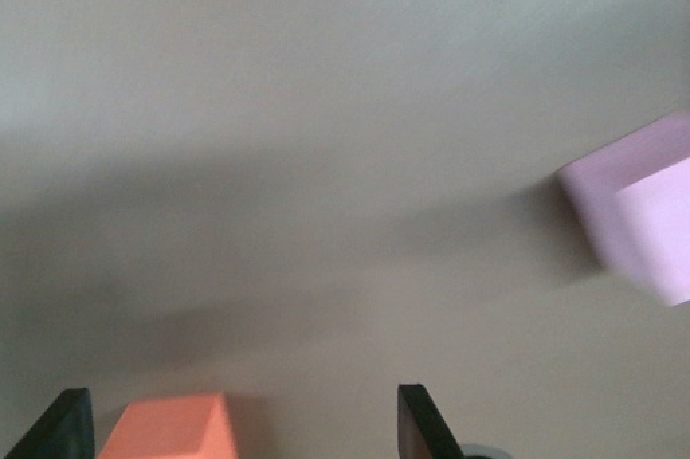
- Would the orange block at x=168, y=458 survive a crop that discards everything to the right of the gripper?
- yes
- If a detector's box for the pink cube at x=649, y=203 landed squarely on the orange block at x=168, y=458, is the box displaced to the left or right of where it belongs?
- left
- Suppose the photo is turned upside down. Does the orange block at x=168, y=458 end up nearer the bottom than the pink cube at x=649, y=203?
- no
